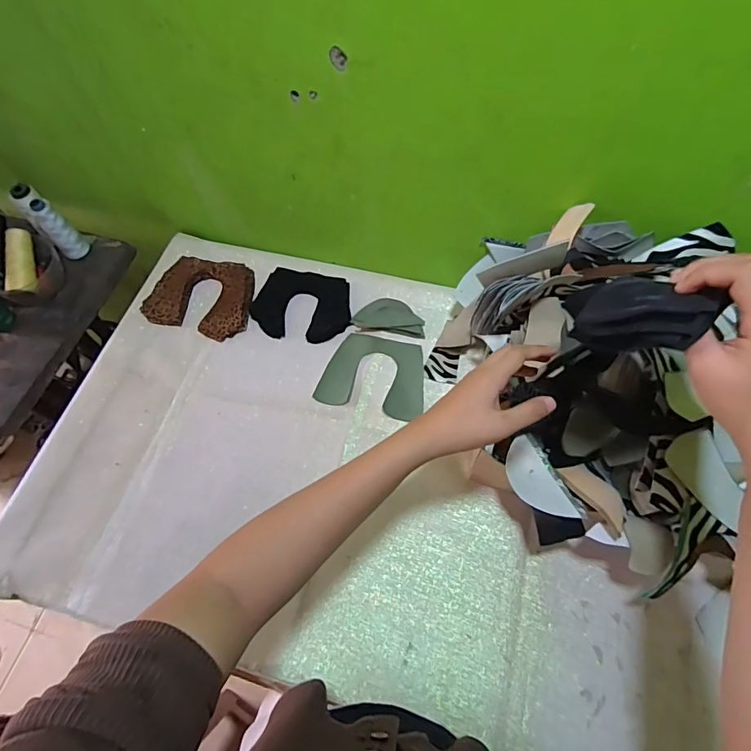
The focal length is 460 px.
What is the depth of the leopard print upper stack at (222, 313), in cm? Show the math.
Edge pixels: (142, 301), (245, 329)
Physical span ~ 17.8 cm
Apparent span = sqrt((245 - 142)**2 + (329 - 301)**2) = 107 px
Depth = focal length * physical span / apparent span = 460 * 17.8 / 107 = 76.5 cm
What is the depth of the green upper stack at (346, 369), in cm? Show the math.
Edge pixels: (316, 385), (423, 408)
Physical span ~ 16.5 cm
Apparent span = sqrt((423 - 316)**2 + (408 - 385)**2) = 109 px
Depth = focal length * physical span / apparent span = 460 * 16.5 / 109 = 69.6 cm
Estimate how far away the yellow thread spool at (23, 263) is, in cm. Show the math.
Edge pixels: (21, 228), (20, 291)
Physical span ~ 10.6 cm
Apparent span = sqrt((21 - 20)**2 + (291 - 228)**2) = 63 px
Depth = focal length * physical span / apparent span = 460 * 10.6 / 63 = 77.4 cm
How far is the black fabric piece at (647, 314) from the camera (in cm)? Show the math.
Edge pixels: (563, 306), (730, 304)
Physical span ~ 10.8 cm
Apparent span = sqrt((730 - 563)**2 + (306 - 304)**2) = 167 px
Depth = focal length * physical span / apparent span = 460 * 10.8 / 167 = 29.7 cm
